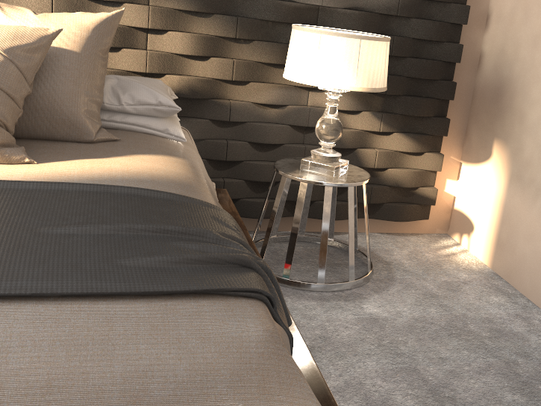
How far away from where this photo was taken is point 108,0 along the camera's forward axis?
9.66 feet

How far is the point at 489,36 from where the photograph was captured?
11.2 ft

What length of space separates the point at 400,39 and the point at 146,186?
5.92 ft

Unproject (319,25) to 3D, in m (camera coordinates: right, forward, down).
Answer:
(0.24, 3.22, -0.88)

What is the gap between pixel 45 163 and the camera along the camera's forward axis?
2.11 m

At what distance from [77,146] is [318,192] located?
57.3 inches

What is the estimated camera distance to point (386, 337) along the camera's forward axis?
252cm

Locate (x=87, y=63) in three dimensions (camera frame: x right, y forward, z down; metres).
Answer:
(-0.65, 2.42, -0.50)

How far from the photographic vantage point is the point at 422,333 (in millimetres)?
2584

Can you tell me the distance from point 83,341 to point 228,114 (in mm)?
2107

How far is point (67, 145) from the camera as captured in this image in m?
2.36

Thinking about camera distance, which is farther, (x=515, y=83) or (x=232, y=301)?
(x=515, y=83)

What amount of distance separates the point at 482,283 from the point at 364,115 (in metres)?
1.04

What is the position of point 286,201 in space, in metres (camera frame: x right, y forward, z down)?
(0.08, 3.46, -0.01)

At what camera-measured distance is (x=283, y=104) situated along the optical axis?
327 centimetres

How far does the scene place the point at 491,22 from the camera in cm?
339

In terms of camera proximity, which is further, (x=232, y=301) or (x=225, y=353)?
(x=232, y=301)

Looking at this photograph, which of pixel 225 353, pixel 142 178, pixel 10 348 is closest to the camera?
pixel 10 348

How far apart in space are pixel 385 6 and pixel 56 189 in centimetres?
204

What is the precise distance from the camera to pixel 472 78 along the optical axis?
3534 millimetres

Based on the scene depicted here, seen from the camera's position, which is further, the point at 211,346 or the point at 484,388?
the point at 484,388

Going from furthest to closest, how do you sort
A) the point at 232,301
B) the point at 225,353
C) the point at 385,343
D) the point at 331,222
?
the point at 331,222 > the point at 385,343 > the point at 232,301 > the point at 225,353

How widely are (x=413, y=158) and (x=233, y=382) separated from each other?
2526 millimetres
